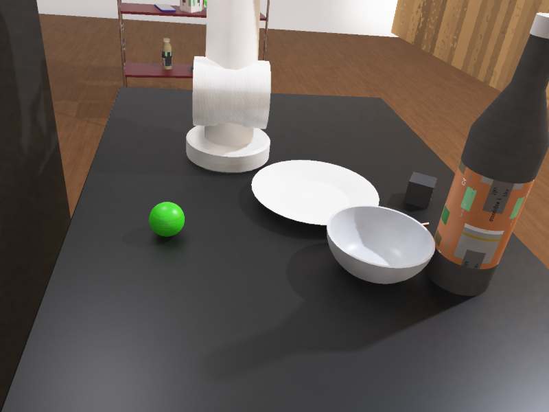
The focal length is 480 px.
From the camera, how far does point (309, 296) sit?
0.53m

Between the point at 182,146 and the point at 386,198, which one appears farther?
the point at 182,146

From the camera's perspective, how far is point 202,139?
2.517 ft

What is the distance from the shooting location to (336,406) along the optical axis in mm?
412

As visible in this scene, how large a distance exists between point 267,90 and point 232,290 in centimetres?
32.2

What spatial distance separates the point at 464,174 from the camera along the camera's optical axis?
1.646ft

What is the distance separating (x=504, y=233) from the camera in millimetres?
511

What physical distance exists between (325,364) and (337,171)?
1.231ft

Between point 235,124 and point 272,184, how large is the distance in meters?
0.11

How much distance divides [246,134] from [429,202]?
300mm

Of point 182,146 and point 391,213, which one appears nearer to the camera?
point 391,213

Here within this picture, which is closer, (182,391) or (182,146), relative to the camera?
(182,391)

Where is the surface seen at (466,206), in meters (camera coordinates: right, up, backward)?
(0.204, 0.000, -0.507)

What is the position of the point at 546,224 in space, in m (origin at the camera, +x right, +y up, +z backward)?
(1.117, -0.077, -1.956)

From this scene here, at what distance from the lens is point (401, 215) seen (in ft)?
1.97

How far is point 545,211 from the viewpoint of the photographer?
2.05m

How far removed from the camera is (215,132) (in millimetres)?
748

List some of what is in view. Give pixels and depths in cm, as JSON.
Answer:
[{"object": "ball", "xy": [167, 219], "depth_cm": 57.0}, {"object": "bottle", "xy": [495, 174], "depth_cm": 47.5}, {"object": "bowl", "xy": [379, 243], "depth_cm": 61.2}, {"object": "block", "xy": [420, 190], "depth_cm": 70.7}]
